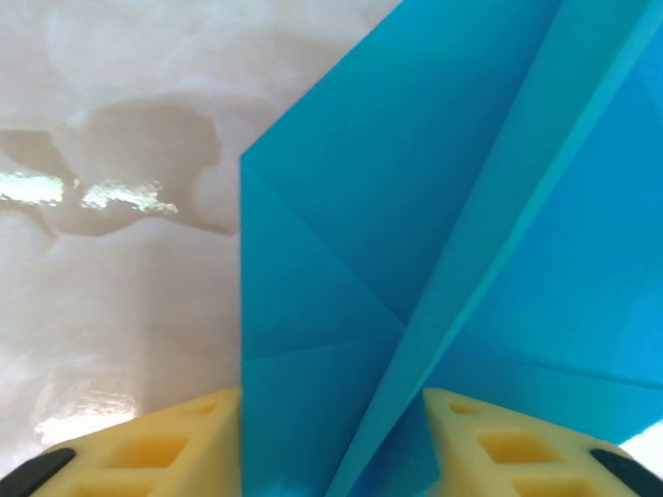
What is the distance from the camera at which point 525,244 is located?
0.09m

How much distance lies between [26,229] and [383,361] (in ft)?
0.25

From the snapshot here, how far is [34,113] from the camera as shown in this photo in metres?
0.07

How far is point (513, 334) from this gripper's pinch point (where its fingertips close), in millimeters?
44

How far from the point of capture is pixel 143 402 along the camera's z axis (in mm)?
90

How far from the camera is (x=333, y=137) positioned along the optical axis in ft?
0.27

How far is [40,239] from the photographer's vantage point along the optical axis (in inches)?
3.10

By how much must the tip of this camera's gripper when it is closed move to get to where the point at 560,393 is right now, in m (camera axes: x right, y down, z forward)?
(0.054, -0.002, 0.003)

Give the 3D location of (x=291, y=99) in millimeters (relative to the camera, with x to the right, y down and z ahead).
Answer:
(-8, -32, 86)

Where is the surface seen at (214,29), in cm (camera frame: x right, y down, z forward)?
(-2.3, -4.4, 8.0)

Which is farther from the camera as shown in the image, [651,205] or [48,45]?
[651,205]

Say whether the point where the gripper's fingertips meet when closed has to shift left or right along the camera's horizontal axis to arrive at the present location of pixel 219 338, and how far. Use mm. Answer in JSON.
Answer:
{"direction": "left", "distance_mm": 26}

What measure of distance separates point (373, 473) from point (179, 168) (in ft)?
0.25

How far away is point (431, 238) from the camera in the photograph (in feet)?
0.28

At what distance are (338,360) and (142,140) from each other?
60mm

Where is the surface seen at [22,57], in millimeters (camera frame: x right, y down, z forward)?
(-56, -35, 73)

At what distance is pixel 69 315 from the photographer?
0.271 feet

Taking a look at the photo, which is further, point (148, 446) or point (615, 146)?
point (615, 146)

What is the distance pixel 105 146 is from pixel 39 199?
16 millimetres

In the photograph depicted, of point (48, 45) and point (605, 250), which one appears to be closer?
point (48, 45)

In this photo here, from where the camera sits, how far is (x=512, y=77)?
0.271ft

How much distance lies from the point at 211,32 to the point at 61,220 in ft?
0.15

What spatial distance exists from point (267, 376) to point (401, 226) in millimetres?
42

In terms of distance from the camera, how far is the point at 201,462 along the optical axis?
2.43 inches
